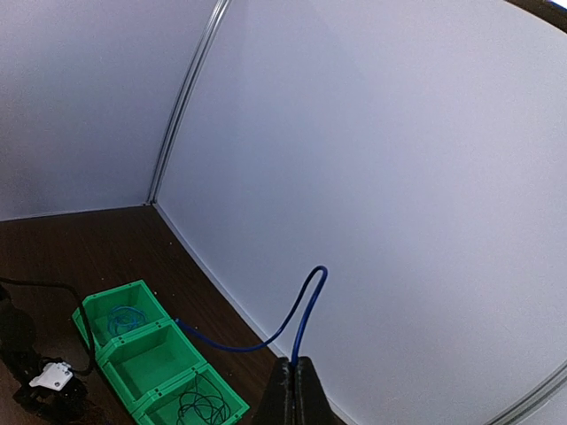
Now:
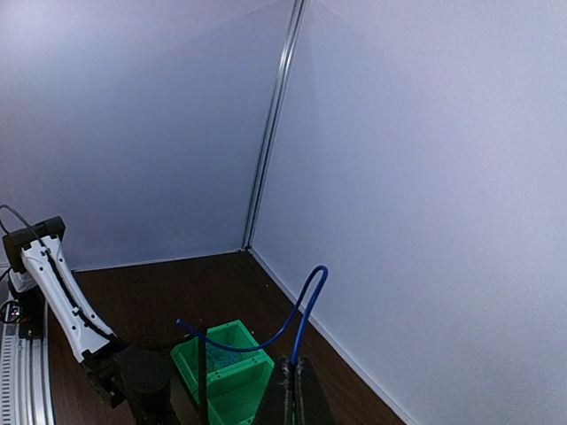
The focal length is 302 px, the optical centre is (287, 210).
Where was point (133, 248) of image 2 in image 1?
[35, 198]
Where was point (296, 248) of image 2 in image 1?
[202, 206]
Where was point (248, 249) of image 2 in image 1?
[153, 203]
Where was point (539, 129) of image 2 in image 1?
[471, 121]
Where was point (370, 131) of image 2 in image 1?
[294, 94]
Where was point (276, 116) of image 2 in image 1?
[198, 67]
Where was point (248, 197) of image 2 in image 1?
[157, 150]
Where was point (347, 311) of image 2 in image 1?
[252, 275]
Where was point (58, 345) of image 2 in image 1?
out of view
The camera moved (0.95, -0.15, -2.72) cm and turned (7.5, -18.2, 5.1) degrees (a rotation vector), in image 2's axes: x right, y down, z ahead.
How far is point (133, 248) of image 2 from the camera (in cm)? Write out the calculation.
Match in image 1: (35, 198)
Lens distortion: too large to triangulate
Depth by eye ≈ 88.9 cm
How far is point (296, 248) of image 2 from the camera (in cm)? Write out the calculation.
Match in image 1: (202, 206)
Lens distortion: small
Without the rotation = (202, 206) rotated by (-7.5, 18.2, -5.1) degrees = (302, 249)
Shift in x = 302 − 296 = 6 px, too small to triangulate
Depth by eye ≈ 92.4 cm
